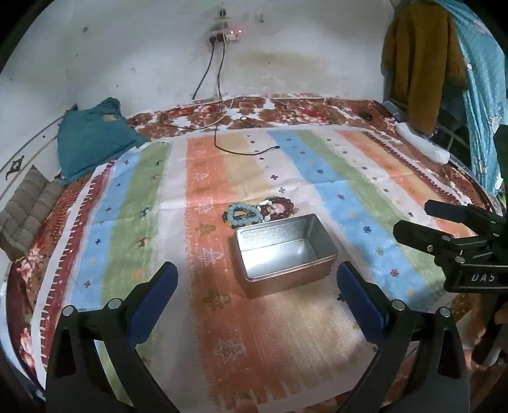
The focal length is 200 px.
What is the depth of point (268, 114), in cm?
88.5
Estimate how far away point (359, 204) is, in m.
0.45
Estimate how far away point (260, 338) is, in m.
0.23
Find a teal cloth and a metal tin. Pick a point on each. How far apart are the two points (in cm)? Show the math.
Teal cloth: at (103, 145), depth ≈ 57.9 cm
Metal tin: at (283, 254), depth ≈ 33.7 cm
Gap in the image plane ≈ 75.3 cm
Depth gap = 57.9 − 33.7 = 24.2 cm
Distance = √(gap in the image plane² + depth gap²) = √(75.3² + 24.2²) = 79.1 cm
